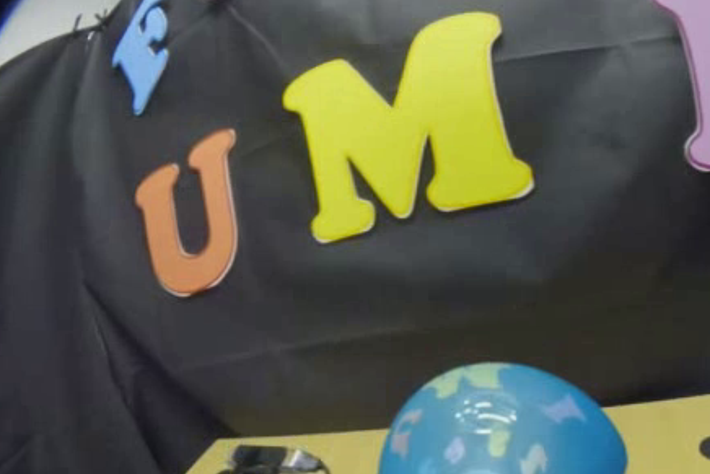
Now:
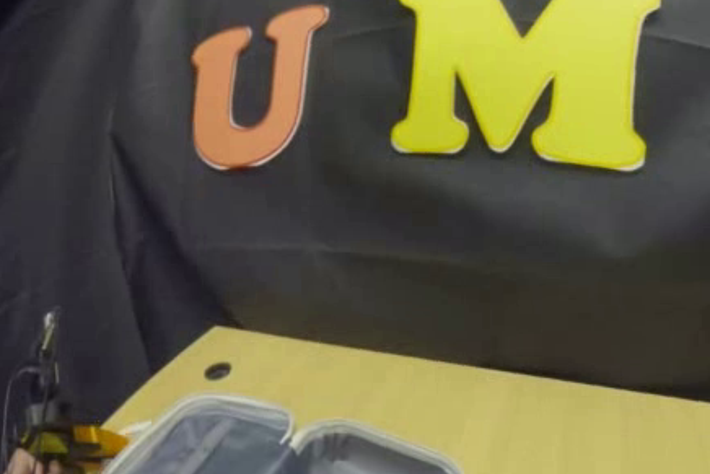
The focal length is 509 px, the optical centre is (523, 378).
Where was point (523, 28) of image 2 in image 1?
[390, 97]
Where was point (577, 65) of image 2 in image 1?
[445, 115]
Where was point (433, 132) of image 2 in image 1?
[345, 217]
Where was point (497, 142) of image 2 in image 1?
[400, 209]
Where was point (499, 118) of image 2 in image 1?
[394, 186]
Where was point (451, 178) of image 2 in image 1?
[371, 254]
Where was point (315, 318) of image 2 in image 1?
[300, 409]
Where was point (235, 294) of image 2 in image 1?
[225, 406]
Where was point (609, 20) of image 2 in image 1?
[461, 62]
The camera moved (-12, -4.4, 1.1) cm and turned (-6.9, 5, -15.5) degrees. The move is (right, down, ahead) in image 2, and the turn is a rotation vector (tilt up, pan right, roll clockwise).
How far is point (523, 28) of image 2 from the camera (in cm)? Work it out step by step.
In image 1: (390, 97)
Lens distortion: too large to triangulate
Depth ~ 55.7 cm
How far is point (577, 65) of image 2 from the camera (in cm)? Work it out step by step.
In image 1: (445, 115)
Lens distortion: too large to triangulate
Depth ~ 57.3 cm
